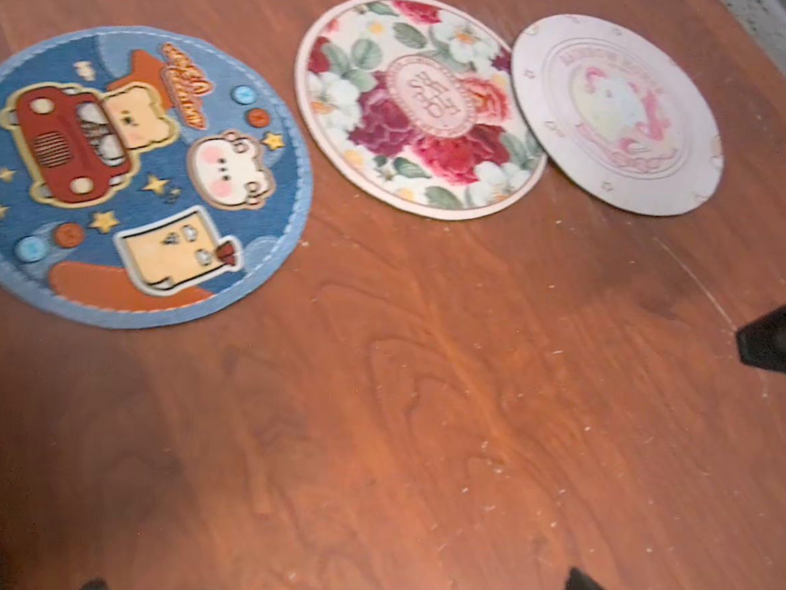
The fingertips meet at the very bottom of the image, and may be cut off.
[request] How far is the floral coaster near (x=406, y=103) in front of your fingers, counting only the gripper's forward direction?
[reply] 27.0 centimeters forward.
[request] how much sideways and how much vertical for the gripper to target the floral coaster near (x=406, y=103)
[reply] Go 4.4 centimeters to the right and 7.8 centimeters up.
